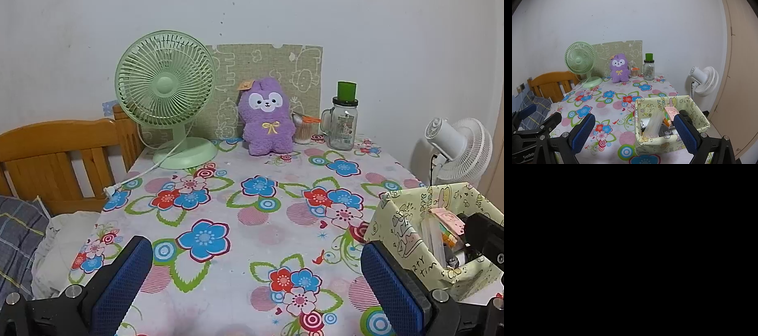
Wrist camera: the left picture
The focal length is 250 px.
Prompt: Depth-wise, which is further back, the flowered tablecloth at <253, 241> or the wooden headboard at <43, 155>?
Response: The wooden headboard

Prompt: Depth-wise, which is further back, the green desk fan at <165, 90> or the purple plush toy at <266, 116>?
Response: The purple plush toy

Prompt: Does the purple plush toy at <266, 116> have a width larger than 0.29 m?
Response: No

Prompt: how far apart the green desk fan at <165, 90> and the wooden headboard at <43, 155>
Response: 0.616 m

